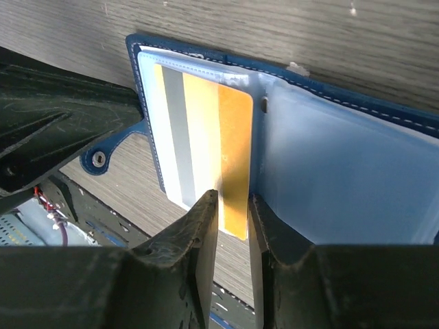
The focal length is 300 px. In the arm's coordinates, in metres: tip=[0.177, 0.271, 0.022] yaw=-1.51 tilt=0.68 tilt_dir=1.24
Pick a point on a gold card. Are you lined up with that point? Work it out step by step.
Gold card: pixel (233, 137)
Where the gripper would land if lowered straight down: (233, 197)
Offset right in the image ~ 0.000 m
Offset up in the image ~ 0.036 m
Image right, in the arm's axes = (cos(yaw), sin(yaw)) = (cos(-1.51), sin(-1.51)) = (0.061, -0.998)
Image up, in the arm's axes = (-sin(yaw), cos(yaw)) = (0.998, 0.061)
Move = offset right * image right + offset up * image up = 0.000 * (0.061, -0.998) + 0.036 * (0.998, 0.061) = (0.036, 0.002) m
New position = tip + move = (0.177, 0.271) + (0.036, 0.002) = (0.213, 0.273) m
Distance to move = sqrt(0.036**2 + 0.002**2) = 0.036 m
Lined up (within 0.02 m)? 0.036 >= 0.02, so no
